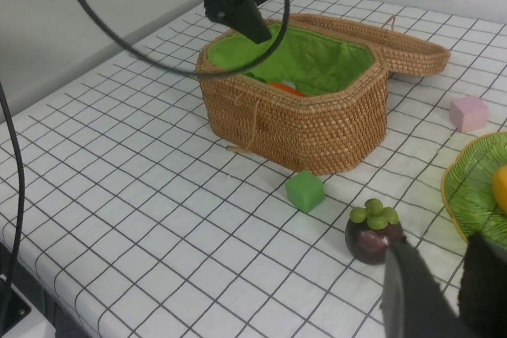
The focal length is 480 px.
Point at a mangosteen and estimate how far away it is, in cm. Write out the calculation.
Position in the image: (375, 232)
Edge pixels: (351, 254), (392, 208)
Size in the image = √((392 − 351)² + (254 − 208)²) = 62 px
True size ≈ 6.7 cm
Depth = focal length × true size ÷ size in the image = 480 × 6.7 ÷ 62 = 51.9 cm
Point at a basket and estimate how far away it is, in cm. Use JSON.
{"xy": [317, 133], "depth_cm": 59.4}
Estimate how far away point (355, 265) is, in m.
0.54
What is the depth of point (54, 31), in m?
1.22
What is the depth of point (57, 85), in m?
1.04
